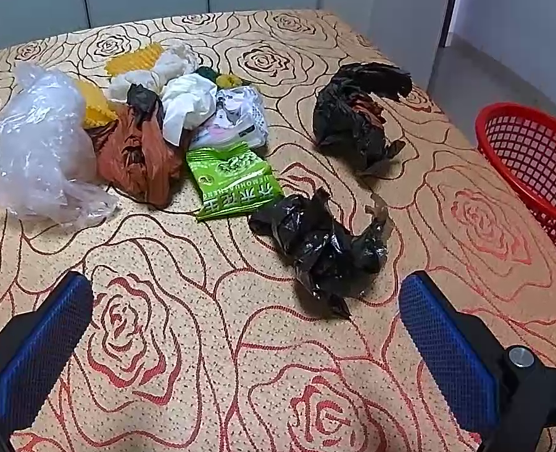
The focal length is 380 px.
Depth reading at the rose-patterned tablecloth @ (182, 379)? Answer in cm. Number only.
18
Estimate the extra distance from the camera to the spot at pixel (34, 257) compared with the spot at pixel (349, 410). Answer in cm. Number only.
4
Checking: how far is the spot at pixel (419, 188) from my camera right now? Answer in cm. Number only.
29
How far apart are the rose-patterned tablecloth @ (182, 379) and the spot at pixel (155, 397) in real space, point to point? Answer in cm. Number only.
2
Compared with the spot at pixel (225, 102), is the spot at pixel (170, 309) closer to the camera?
yep
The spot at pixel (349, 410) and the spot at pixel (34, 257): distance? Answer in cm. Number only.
22
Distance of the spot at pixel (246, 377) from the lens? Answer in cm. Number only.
19
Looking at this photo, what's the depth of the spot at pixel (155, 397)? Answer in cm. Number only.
18
